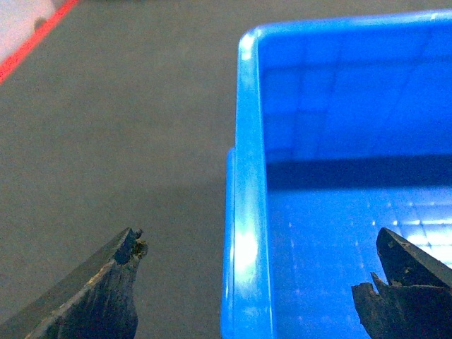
Figure out the distance from the fingertips to the blue box at pixel (x=341, y=155).
=> 270mm
